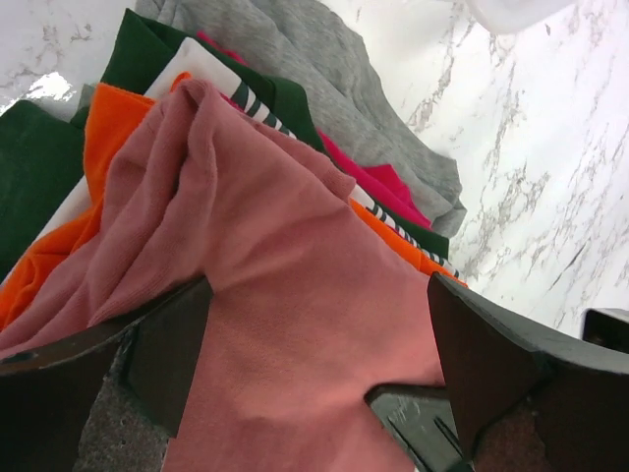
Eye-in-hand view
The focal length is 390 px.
distance camera to the cloth at (287, 38): 23 cm
lateral move to align with the cloth at (287, 38): 2 cm to the left
